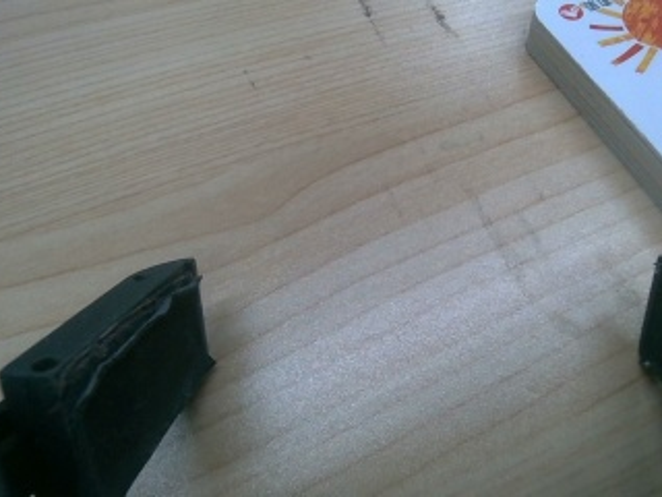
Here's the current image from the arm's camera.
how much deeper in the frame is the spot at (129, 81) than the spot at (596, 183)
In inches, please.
approx. 1.2 in

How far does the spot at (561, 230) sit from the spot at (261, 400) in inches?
approx. 3.1 in

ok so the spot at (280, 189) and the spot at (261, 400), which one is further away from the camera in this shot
the spot at (280, 189)

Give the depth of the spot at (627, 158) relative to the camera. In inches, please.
approx. 4.2 in

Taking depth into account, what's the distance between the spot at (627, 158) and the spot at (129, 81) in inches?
approx. 5.6 in

